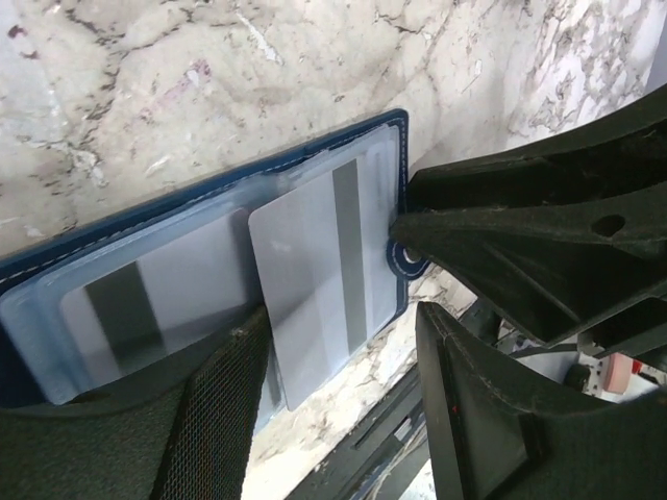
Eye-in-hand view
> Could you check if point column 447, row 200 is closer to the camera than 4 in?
no
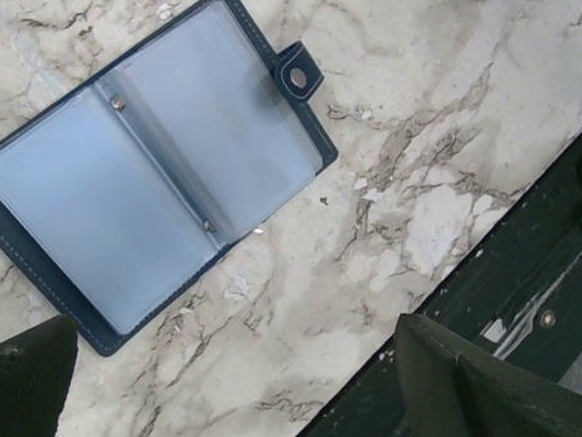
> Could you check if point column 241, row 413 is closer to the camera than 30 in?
yes
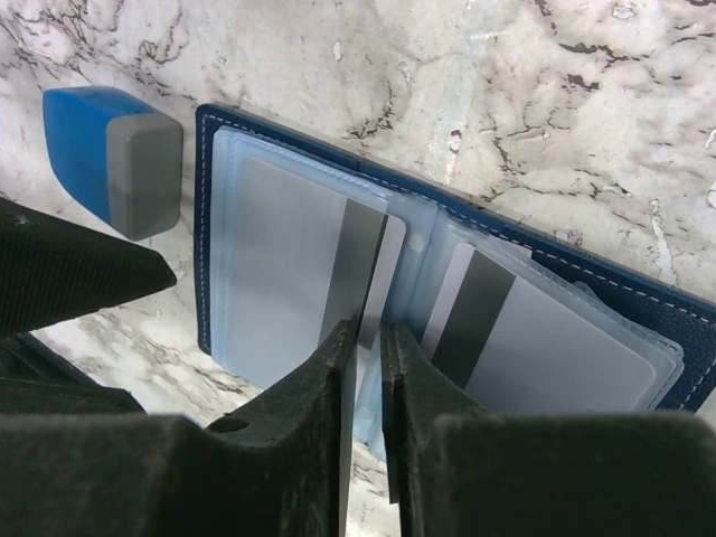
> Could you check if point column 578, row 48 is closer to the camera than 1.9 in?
no
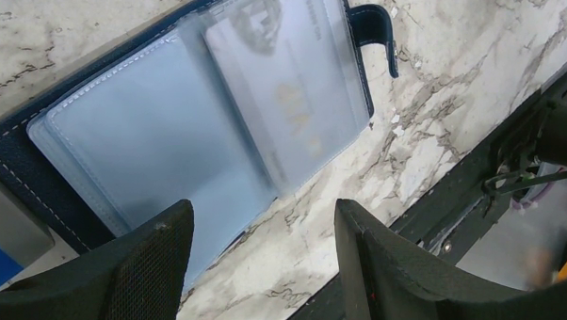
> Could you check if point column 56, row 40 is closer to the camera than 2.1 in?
no
